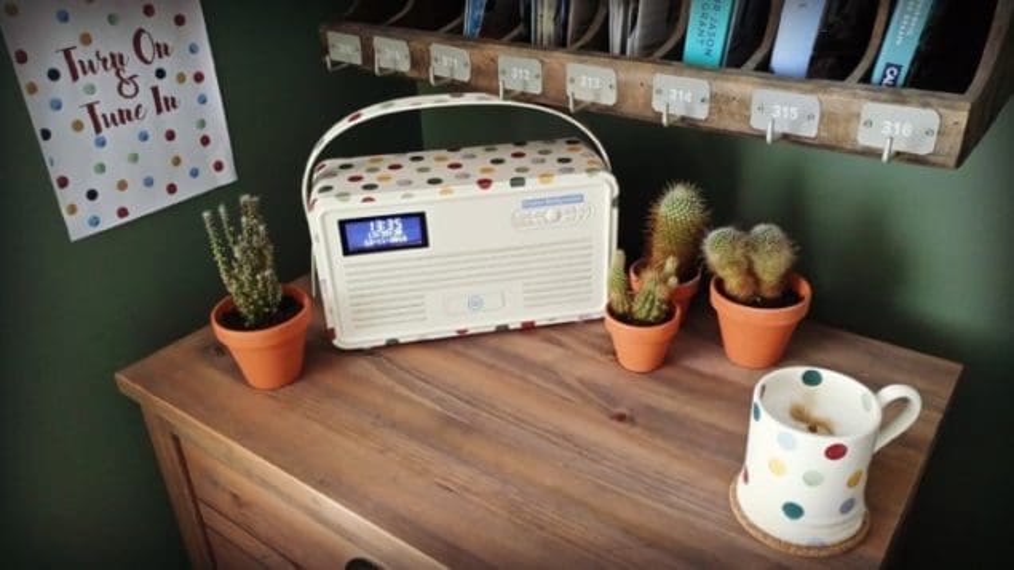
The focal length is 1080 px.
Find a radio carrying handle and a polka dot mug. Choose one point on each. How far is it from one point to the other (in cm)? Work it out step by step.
Radio carrying handle: pixel (422, 106), depth ≈ 89.2 cm
Polka dot mug: pixel (815, 452), depth ≈ 69.1 cm
Offset across the image ≈ 36.8 cm
Depth offset = 89.2 − 69.1 = 20.1 cm
Total distance = √(offset across the image² + depth offset²) = √(36.8² + 20.1²) = 41.9 cm
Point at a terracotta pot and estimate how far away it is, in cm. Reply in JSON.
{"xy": [267, 344], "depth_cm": 85.4}
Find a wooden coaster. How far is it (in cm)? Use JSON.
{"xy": [796, 546], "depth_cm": 71.7}
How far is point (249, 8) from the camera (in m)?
0.968
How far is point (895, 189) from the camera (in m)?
0.903
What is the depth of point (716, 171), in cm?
99.4
